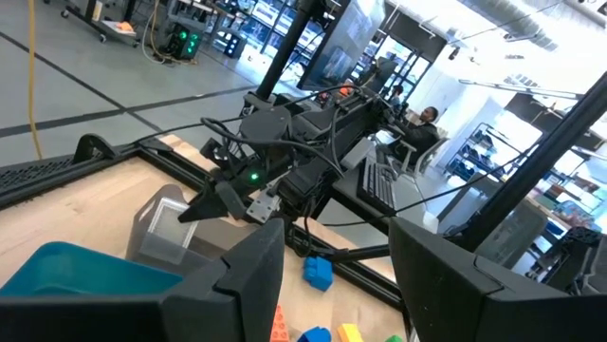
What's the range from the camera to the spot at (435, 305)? about 0.07 meters
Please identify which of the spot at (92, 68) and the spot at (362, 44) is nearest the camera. the spot at (362, 44)
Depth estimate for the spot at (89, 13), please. about 3.38 meters
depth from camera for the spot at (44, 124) about 1.87 meters
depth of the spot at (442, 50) about 4.67 meters
